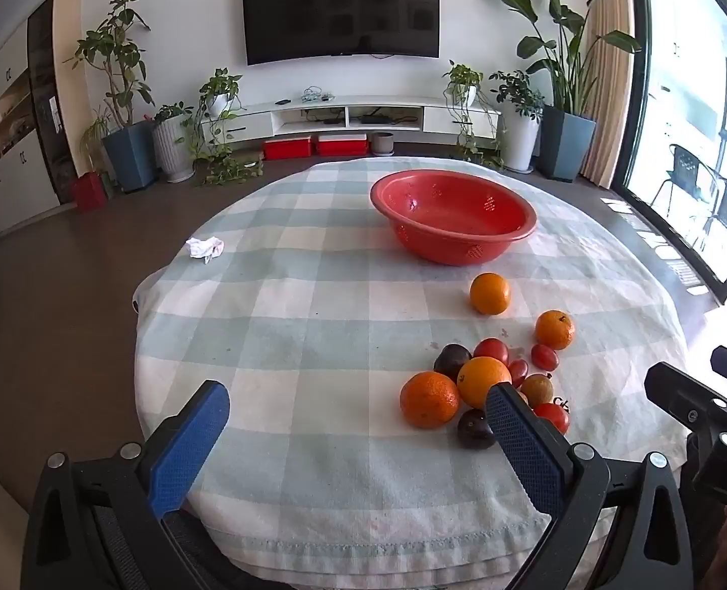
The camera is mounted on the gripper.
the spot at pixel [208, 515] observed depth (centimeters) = 13.9
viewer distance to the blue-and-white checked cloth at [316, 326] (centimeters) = 26.7
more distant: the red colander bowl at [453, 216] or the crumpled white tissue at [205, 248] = red colander bowl
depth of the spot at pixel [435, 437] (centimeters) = 19.2
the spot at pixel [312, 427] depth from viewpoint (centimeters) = 19.7
